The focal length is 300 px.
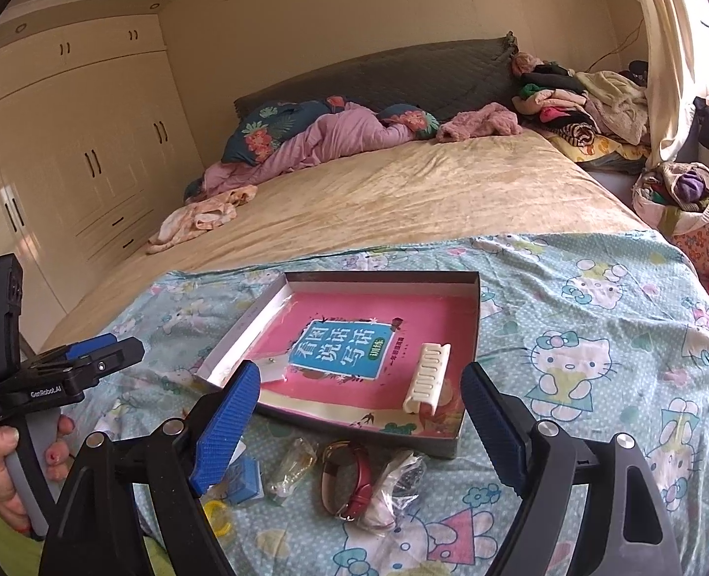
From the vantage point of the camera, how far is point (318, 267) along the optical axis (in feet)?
1.776

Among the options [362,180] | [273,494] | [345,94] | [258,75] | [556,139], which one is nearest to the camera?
[273,494]

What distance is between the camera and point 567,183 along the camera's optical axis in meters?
0.614

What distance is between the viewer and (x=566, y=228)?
0.453 m

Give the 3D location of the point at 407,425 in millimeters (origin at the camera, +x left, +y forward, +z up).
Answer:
(-47, 253, -125)

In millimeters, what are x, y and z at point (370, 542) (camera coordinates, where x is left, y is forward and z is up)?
(-11, 176, -202)

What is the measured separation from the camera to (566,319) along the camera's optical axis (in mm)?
289

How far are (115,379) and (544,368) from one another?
0.647 m

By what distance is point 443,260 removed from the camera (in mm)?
460

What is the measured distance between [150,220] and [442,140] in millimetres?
2313

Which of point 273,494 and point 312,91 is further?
point 312,91

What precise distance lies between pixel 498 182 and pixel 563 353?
591mm

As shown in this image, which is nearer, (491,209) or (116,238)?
(491,209)

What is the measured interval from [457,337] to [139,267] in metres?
1.137

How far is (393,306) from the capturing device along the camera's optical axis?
40.0cm

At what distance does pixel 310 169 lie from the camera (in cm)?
142.0

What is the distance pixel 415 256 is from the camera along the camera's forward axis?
19.26 inches

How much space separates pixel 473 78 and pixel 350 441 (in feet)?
6.741

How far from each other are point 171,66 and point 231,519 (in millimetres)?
3483

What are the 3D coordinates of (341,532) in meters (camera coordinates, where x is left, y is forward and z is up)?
(0.012, 0.188, -0.200)

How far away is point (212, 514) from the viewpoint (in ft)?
0.684

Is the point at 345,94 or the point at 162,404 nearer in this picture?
the point at 162,404

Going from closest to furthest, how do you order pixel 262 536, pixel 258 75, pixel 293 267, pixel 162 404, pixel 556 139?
pixel 262 536
pixel 162 404
pixel 293 267
pixel 556 139
pixel 258 75
